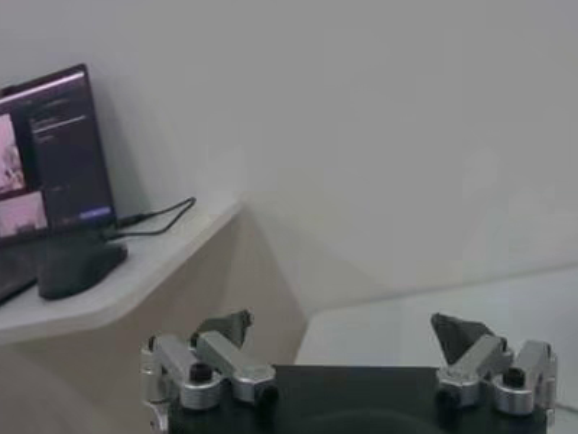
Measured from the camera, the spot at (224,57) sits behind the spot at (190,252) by 11.6 cm.
